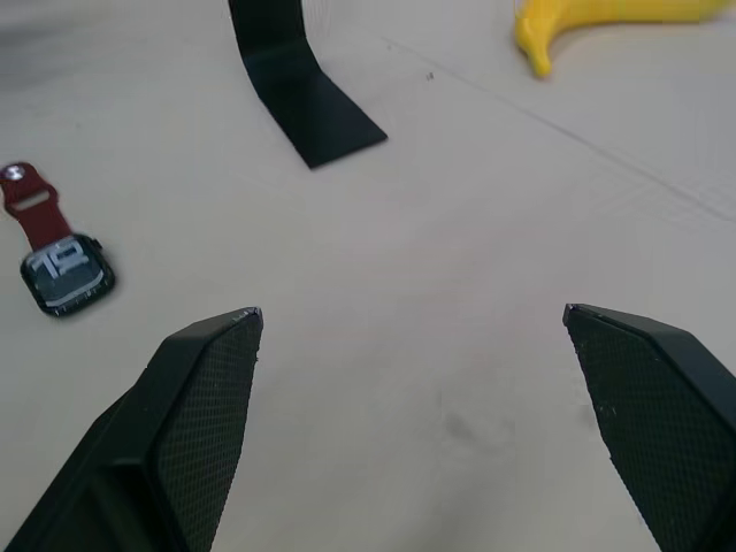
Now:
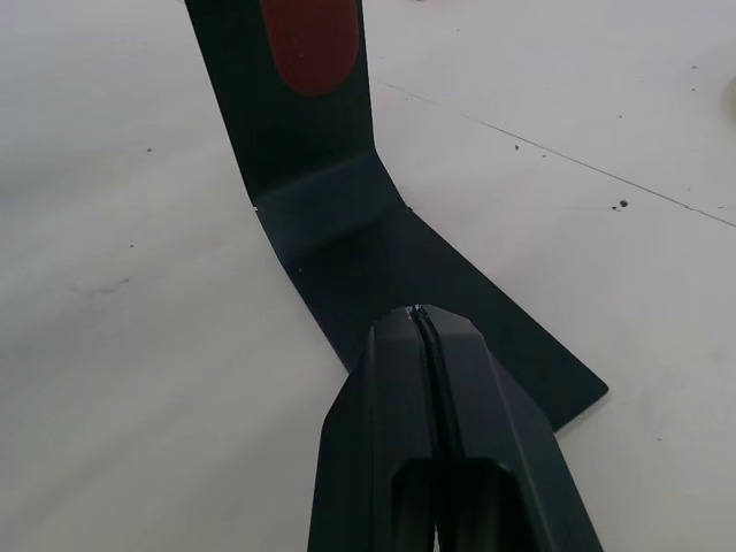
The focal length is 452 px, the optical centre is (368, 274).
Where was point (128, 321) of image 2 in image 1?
[167, 84]
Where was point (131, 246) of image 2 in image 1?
[164, 57]
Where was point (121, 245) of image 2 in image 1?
[158, 56]
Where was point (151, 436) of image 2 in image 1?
[183, 117]
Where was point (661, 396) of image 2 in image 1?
[395, 108]
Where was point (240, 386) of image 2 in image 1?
[221, 103]
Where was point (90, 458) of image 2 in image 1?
[158, 124]
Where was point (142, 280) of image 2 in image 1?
[171, 70]
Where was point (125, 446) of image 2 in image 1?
[173, 120]
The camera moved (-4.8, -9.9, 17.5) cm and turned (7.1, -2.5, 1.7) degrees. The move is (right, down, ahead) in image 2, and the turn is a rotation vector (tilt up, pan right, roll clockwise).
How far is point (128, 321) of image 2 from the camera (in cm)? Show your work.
Match in image 1: (167, 84)
Lens distortion: small
Corrected for the turn = (167, 84) rotated by (-7.1, 2.5, -1.7) degrees = (194, 155)
Disparity in y = 155 − 321 = -166 px
Pixels from centre = 155 − 274 = -119 px
Depth = (focal length × move down − pixels from centre × move ahead) / disparity = (452 × (-9.9) − (-119) × 17.5) / (-166) = (-4474.8 − (-2082.5)) / (-166) = -2392.3 / (-166) = 14.4 cm
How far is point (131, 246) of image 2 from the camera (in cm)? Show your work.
Match in image 1: (164, 57)
Lens distortion: small
Corrected for the turn = (164, 57) rotated by (-7.1, 2.5, -1.7) degrees = (191, 131)
Disparity in y = 131 − 246 = -115 px
Pixels from centre = 131 − 274 = -143 px
Depth = (focal length × move down − pixels from centre × move ahead) / disparity = (452 × (-9.9) − (-143) × 17.5) / (-115) = (-4474.8 − (-2502.5)) / (-115) = -1972.3 / (-115) = 17.2 cm
